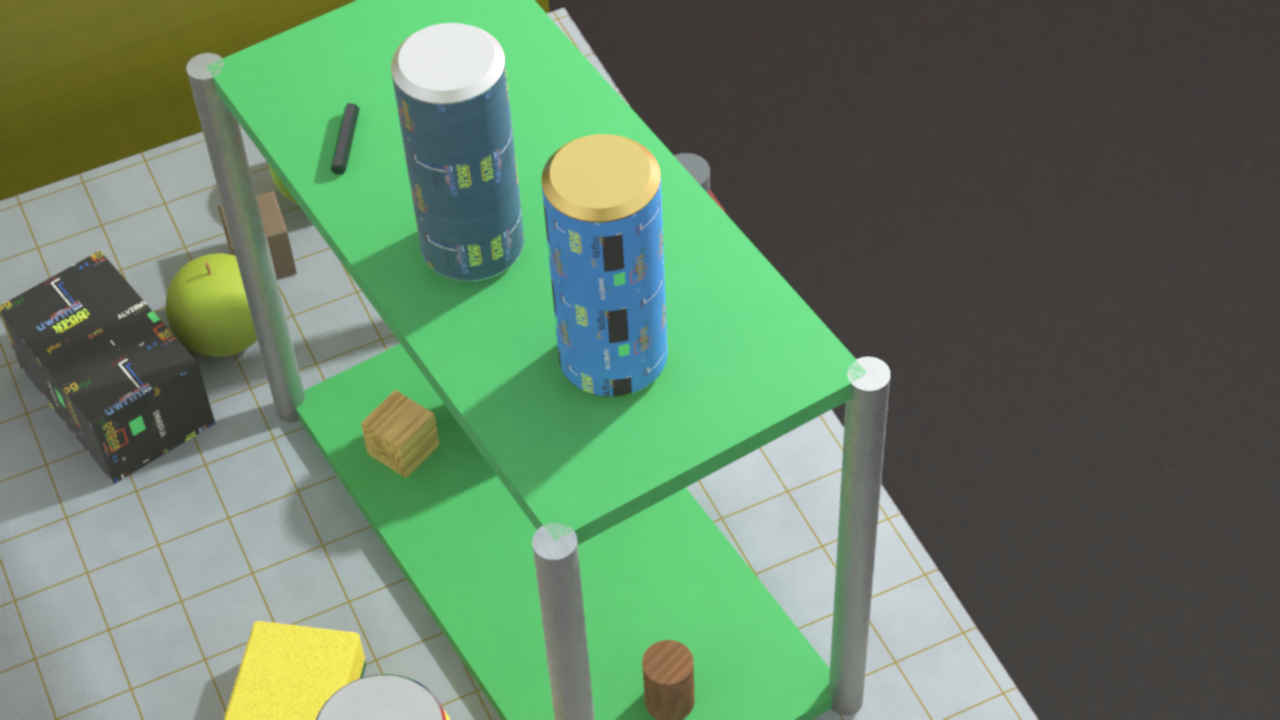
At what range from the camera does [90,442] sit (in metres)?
1.45

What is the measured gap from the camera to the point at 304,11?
1.70 m

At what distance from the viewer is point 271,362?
1441 millimetres

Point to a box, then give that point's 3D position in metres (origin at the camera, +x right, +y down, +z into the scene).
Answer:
(107, 366), at (-0.337, 0.004, 1.441)

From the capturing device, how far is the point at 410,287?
3.765 feet

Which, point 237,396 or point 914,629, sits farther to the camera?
point 237,396

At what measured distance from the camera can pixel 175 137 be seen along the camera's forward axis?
1737 mm

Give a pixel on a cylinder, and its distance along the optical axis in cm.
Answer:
(668, 680), 129.4 cm

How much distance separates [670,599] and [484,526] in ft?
0.42

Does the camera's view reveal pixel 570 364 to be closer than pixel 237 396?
Yes

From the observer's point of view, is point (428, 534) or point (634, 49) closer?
point (428, 534)

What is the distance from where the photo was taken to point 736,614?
1.37m

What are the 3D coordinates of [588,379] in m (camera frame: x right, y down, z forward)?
(-0.025, 0.009, 1.087)

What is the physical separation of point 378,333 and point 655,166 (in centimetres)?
55.7

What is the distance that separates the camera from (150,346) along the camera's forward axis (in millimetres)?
1450

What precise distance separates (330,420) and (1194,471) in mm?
1224

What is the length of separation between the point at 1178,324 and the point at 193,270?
53.97 inches

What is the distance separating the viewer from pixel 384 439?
142.4cm

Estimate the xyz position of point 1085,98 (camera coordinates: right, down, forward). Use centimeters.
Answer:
(54.0, -31.7, 275.8)
